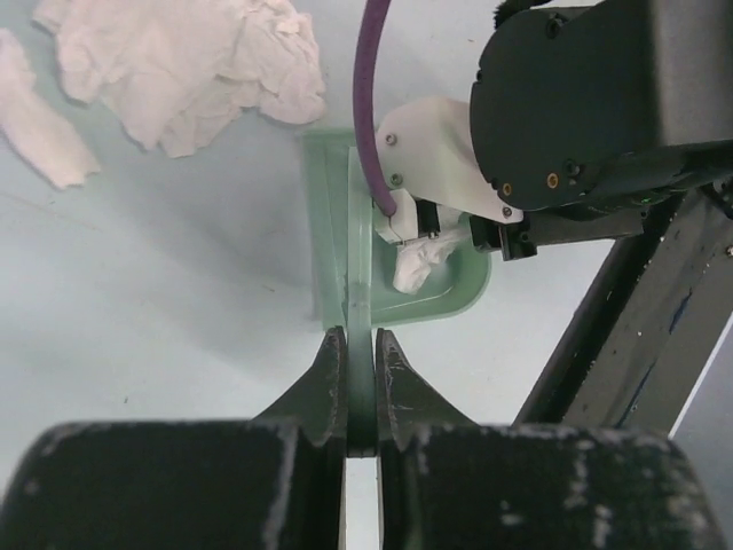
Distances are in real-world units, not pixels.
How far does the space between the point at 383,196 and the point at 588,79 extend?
9.1 centimetres

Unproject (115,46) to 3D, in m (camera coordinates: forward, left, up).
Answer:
(0.274, 0.158, 0.144)

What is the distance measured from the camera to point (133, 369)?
0.29m

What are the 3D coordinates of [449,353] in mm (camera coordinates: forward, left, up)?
(361, -64, -60)

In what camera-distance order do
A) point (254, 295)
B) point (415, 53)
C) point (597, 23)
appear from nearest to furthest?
point (597, 23)
point (254, 295)
point (415, 53)

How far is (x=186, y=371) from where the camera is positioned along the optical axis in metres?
0.30

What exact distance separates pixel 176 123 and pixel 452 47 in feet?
0.69

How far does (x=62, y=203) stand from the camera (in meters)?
0.27

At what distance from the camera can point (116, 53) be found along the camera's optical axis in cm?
27.5

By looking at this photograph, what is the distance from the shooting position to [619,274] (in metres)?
0.41

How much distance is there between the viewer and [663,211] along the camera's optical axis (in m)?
0.42

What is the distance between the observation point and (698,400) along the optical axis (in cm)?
44.0

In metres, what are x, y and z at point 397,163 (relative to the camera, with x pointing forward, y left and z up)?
(0.214, -0.013, 0.055)

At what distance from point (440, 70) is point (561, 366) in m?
0.27

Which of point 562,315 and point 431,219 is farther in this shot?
point 562,315

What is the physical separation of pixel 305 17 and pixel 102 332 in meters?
0.25

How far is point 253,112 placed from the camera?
11.92 inches

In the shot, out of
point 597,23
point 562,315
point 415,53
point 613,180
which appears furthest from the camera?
point 562,315

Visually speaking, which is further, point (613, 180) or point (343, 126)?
point (343, 126)

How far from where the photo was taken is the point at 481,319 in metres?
0.37

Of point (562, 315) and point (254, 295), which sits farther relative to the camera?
point (562, 315)

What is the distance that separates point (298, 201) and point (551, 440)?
0.29m

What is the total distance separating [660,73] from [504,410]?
0.33m
